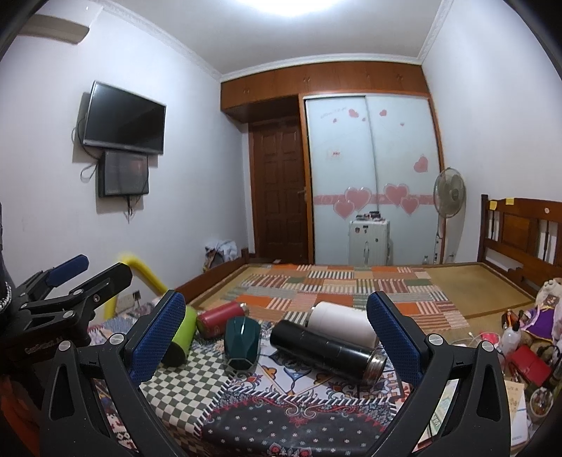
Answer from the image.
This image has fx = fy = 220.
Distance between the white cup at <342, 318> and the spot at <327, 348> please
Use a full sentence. Between the white cup at <342, 318> and the spot at <327, 348>, the distance is 7.3 cm.
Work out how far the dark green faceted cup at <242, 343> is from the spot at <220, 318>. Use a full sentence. The actual distance between the dark green faceted cup at <242, 343> and the spot at <220, 318> is close to 12.7 cm.
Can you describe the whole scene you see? You are in a room with white walls, a tall brown door, a wardrobe with pink heart designs and a standing fan. In front of your gripper, several objects in green, red, black and white sit on patterned cloths. A screen is mounted on the left wall, and assorted items are piled up on the right.
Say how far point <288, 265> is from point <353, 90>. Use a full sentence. Point <353, 90> lies at a distance from point <288, 265> of about 197.6 cm.
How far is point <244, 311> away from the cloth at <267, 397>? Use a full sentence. The segment joining point <244, 311> and the cloth at <267, 397> has a length of 24.7 cm.
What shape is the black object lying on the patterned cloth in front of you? Long and narrow
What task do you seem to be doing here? You seem to be getting ready to pick up one of the objects on the patterned cloth.
